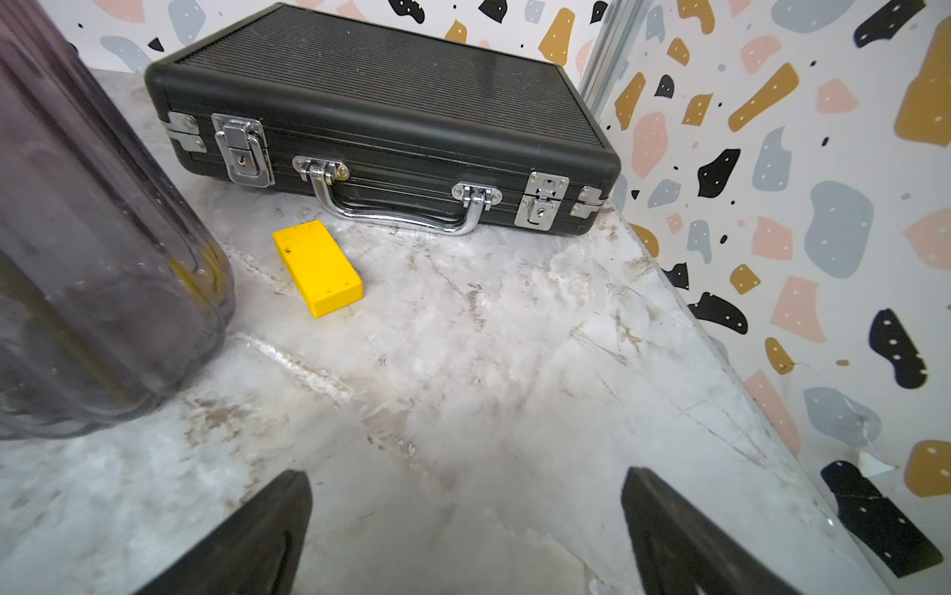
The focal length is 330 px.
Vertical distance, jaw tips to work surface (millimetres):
61
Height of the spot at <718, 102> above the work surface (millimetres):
88
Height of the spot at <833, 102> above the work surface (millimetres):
122
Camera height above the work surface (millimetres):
164
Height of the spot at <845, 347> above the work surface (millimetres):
27
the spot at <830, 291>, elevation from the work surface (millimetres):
43
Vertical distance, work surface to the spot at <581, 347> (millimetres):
0
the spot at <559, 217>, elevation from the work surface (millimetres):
26
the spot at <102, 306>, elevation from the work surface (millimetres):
61
